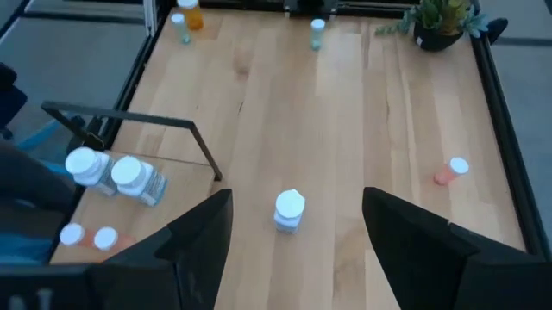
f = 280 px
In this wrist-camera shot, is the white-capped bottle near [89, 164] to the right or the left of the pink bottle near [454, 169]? left
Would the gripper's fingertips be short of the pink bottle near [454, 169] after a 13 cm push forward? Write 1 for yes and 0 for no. 1
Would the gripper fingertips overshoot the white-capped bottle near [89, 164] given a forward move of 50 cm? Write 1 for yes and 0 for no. 1
